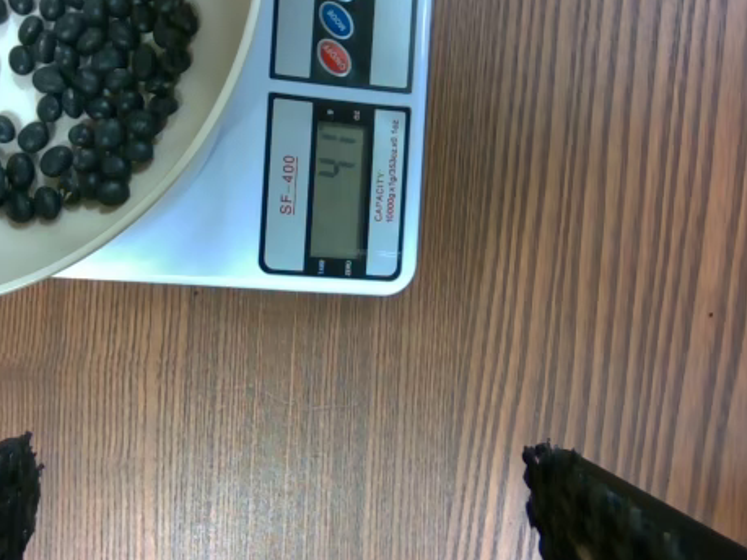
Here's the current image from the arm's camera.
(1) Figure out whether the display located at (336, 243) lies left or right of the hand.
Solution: From what I can see, right.
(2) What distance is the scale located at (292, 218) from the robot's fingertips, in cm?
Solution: 12.0 centimeters, roughly.
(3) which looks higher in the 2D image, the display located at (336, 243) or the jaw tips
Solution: In the 2D image, the display located at (336, 243) appears higher than the jaw tips.
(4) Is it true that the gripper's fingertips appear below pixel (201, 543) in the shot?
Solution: No.
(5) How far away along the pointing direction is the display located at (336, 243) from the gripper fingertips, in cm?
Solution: The display located at (336, 243): 11.8 centimeters.
